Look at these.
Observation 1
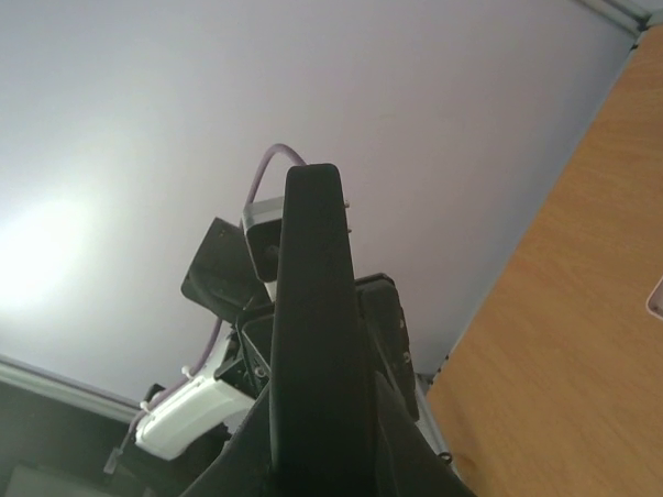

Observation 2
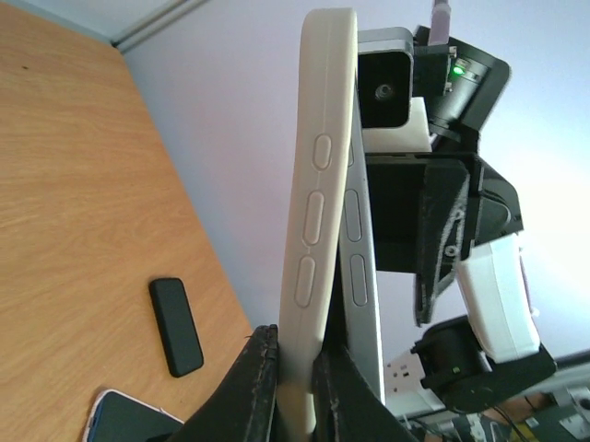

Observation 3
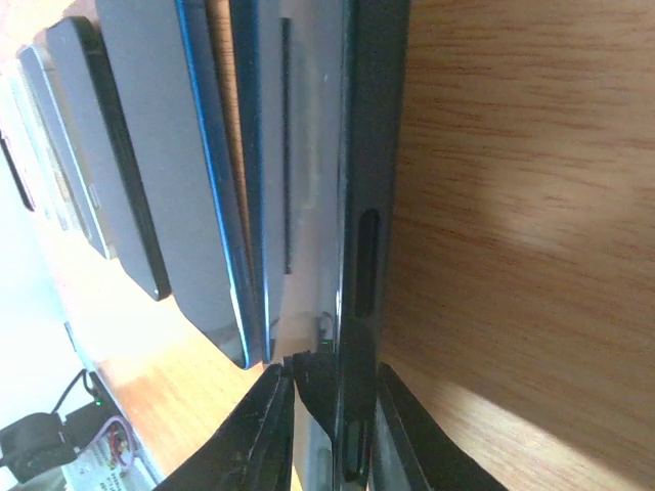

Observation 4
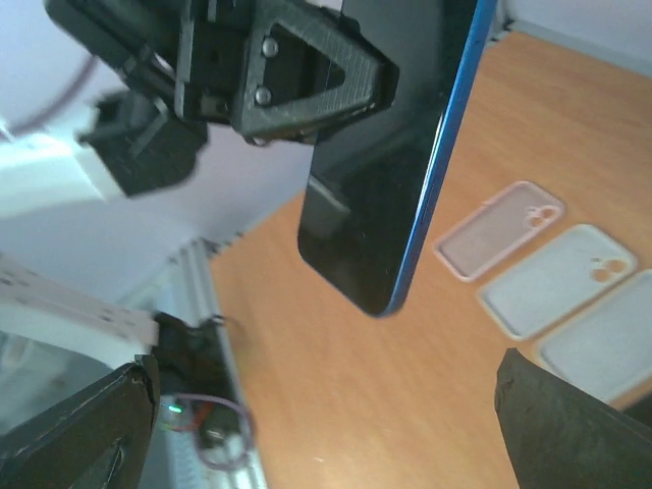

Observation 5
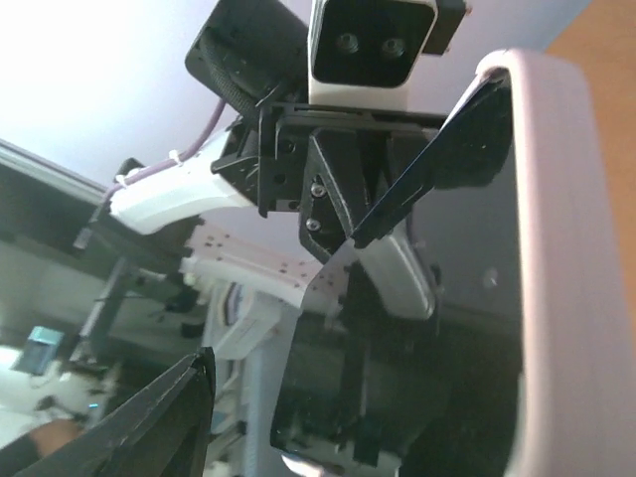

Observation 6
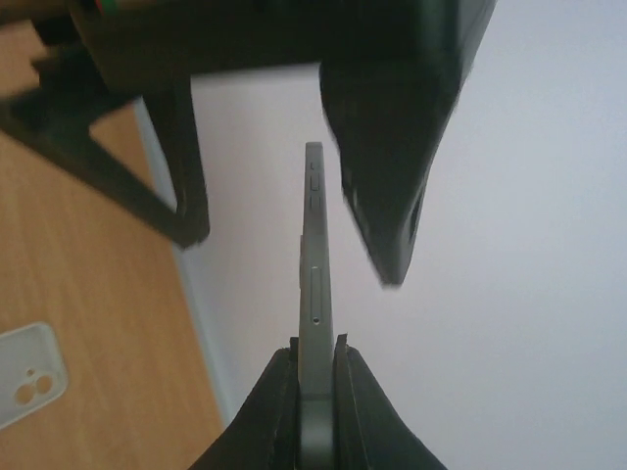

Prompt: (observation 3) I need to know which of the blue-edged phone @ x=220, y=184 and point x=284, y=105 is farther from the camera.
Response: The blue-edged phone @ x=220, y=184.

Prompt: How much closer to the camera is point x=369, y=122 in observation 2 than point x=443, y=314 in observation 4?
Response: 30.1 cm.

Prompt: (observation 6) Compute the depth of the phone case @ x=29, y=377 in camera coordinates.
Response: 35.3 cm.

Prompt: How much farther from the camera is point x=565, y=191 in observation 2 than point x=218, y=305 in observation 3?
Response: 52.4 cm.

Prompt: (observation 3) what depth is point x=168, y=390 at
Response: 33.1 cm.

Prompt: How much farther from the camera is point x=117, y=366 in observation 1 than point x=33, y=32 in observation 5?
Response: 23.2 cm.

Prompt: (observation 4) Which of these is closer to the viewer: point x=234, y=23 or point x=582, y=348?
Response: Point x=234, y=23.

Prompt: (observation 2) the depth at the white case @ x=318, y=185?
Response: 7.7 cm.

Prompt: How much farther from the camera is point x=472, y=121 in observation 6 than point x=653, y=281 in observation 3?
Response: 37.3 cm.

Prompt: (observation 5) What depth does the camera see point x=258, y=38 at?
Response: 22.8 cm.

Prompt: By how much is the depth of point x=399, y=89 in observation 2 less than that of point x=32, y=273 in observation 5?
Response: 275.5 cm.

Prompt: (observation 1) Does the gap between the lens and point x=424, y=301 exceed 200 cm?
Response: Nope.

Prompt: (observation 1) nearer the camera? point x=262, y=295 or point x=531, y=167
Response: Point x=262, y=295.

